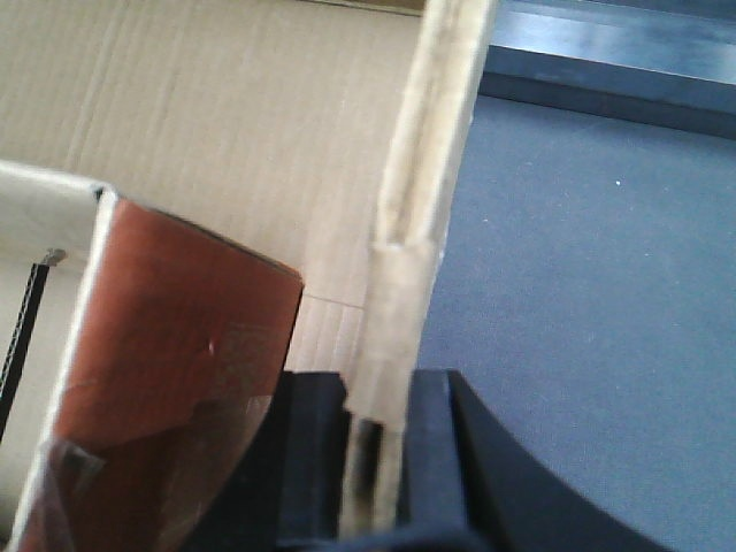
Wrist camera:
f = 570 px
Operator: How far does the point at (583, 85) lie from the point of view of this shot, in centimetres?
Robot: Approximately 77.5cm.
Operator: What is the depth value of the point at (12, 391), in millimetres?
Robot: Approximately 249mm.
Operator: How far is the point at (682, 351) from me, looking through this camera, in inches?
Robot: Approximately 21.9in.
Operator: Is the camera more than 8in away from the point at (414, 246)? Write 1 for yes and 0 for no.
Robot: 0
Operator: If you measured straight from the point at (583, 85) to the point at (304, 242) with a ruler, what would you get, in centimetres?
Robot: Approximately 64.8cm.
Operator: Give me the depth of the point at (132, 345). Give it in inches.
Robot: Approximately 4.6in.
